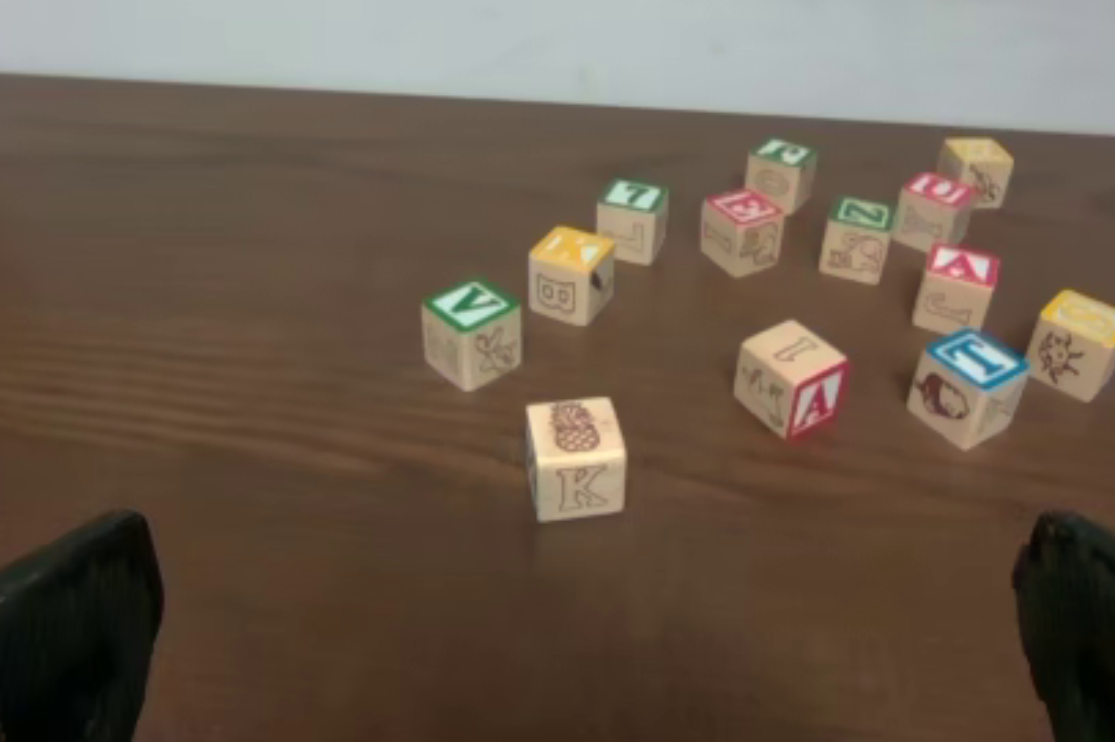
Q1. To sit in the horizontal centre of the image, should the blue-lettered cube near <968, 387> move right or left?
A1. left

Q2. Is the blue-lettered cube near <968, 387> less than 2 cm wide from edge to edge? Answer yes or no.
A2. no

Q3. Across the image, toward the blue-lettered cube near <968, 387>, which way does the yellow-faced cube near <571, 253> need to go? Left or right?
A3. right

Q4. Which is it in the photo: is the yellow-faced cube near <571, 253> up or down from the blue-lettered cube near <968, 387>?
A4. up

